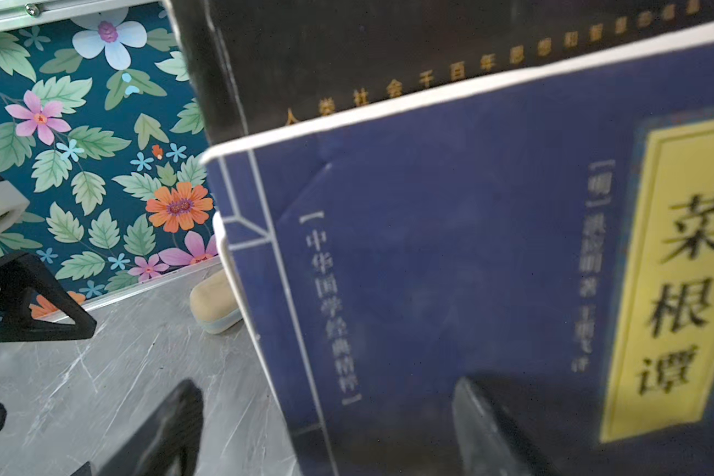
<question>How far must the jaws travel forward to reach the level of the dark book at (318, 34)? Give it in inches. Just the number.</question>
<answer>0.6</answer>
